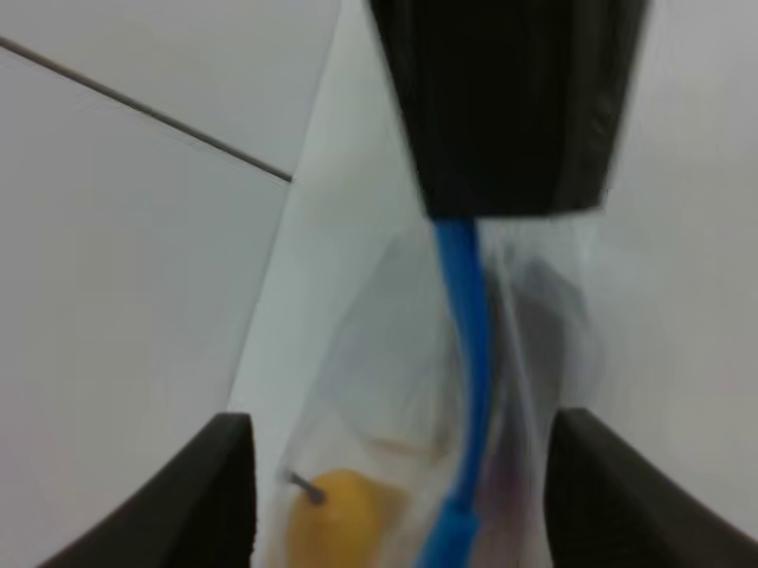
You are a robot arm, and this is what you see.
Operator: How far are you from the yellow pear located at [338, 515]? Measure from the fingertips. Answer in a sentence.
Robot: The gap is 17 cm.
